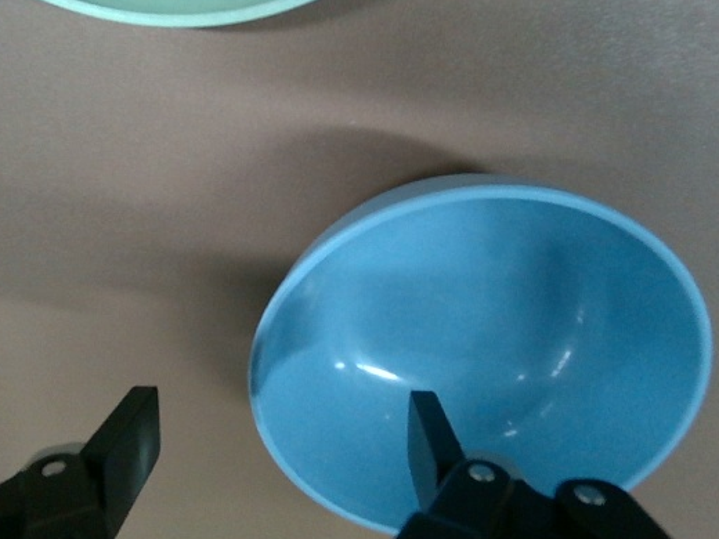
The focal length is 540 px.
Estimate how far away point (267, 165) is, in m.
0.191
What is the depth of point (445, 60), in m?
0.174
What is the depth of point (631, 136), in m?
0.182
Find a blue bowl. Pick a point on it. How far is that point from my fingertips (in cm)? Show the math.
Where the fingertips would meet: pixel (283, 428), depth: about 16.4 cm
Blue bowl: pixel (492, 329), depth: about 21.0 cm
Ahead = object depth - fingertip depth = 21.0 - 16.4 = 4.6 cm
Right of the fingertips: about 8.0 cm
Down from the fingertips: about -2.1 cm
Straight-line distance = sqrt(ahead^2 + right^2 + down^2) = sqrt(4.6^2 + 8.0^2 + (-2.1)^2) = 9.5 cm
